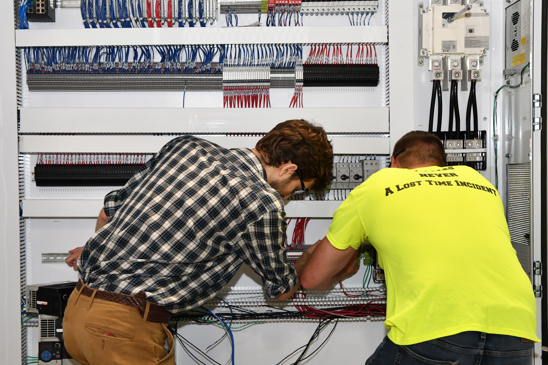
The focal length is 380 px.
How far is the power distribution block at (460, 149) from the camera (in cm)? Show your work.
Edges: (440, 139), (486, 139)
True size ≈ 25.5 cm
Size in the image = 486 − 440 = 46 px
Depth = focal length × true size / size in the image = 380 × 25.5 / 46 = 210.7 cm
